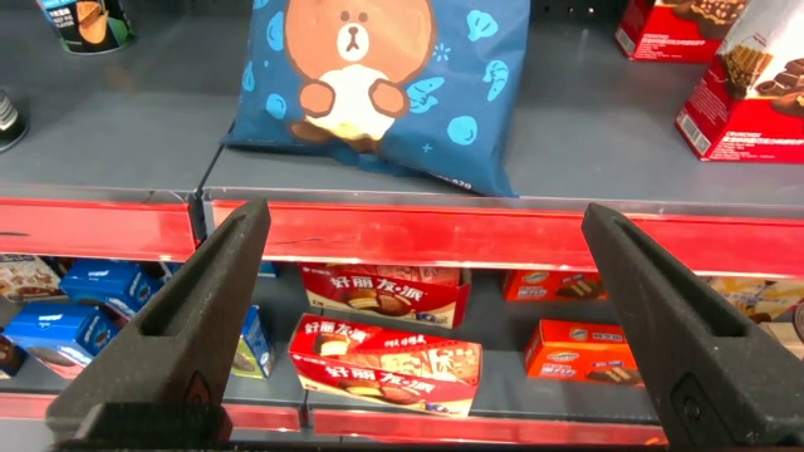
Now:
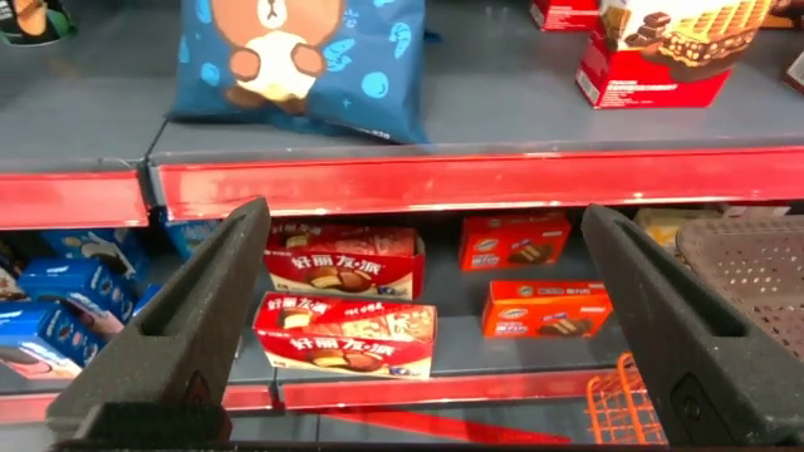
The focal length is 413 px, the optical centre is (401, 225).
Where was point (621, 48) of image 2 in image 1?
[749, 96]
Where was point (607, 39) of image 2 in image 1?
[730, 84]
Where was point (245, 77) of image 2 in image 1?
[316, 113]
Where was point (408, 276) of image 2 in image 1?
[451, 306]
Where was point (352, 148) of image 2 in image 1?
[425, 195]
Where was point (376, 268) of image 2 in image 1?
[418, 294]
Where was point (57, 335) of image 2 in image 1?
[94, 341]
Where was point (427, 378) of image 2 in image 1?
[466, 417]
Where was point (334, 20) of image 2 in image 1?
[423, 55]
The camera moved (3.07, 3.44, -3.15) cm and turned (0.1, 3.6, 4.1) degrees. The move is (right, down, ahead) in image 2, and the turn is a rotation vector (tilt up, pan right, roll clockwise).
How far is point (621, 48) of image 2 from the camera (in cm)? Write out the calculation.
In image 1: (749, 96)
Lens distortion: small
With the camera's turn undone = (749, 96) rotated by (-0.1, -3.6, -4.1) degrees = (697, 80)
Disparity in x = 697 - 621 = 76 px
Pixels from centre = 697 - 401 = 296 px
Depth = (focal length · move right - pixels from centre · move ahead) / disparity = (413 · 3.07 - 296 · (-3.15)) / 76 = (1267.91 - (-932.4)) / 76 = 2200.31 / 76 = 29.0 cm
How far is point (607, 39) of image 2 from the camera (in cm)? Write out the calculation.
In image 1: (730, 84)
Lens distortion: small
With the camera's turn undone = (730, 84) rotated by (-0.1, -3.6, -4.1) degrees = (679, 70)
Disparity in x = 679 - 607 = 72 px
Pixels from centre = 679 - 401 = 278 px
Depth = (focal length · move right - pixels from centre · move ahead) / disparity = (413 · 3.07 - 278 · (-3.15)) / 72 = (1267.91 - (-875.7)) / 72 = 2143.61 / 72 = 29.8 cm
